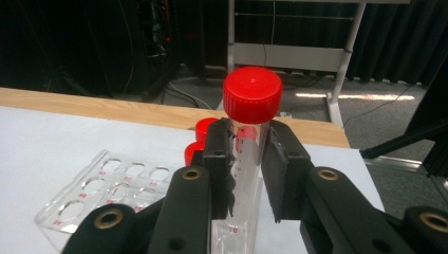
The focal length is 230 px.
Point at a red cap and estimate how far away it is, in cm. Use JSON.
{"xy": [252, 94], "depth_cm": 6.6}
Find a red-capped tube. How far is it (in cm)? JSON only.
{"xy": [248, 138], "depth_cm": 7.5}
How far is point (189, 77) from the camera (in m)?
2.084
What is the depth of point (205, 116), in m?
0.437
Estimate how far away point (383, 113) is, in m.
1.562
